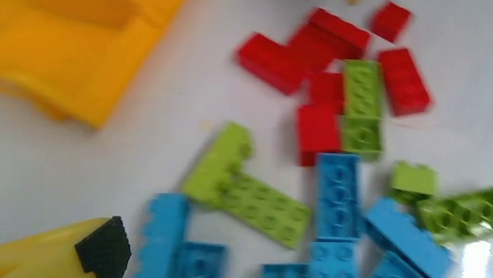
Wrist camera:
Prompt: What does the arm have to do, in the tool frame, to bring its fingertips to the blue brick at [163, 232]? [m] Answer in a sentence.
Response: The gripper should go 0.095 m left, 0.117 m down and 0.114 m forward.

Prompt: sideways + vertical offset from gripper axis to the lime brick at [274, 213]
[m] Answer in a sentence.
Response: The in-plane displacement from the gripper axis to the lime brick at [274, 213] amounts to 0.024 m left and 0.127 m down.

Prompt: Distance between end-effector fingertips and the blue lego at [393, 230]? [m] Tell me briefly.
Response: My estimate: 0.179 m.

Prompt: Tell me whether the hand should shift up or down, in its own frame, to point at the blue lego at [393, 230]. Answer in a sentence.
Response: In gripper coordinates, pointing straight at the blue lego at [393, 230] requires the gripper to move down.

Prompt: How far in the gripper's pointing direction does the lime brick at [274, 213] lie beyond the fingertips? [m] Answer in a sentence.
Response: That'd be 0.144 m.

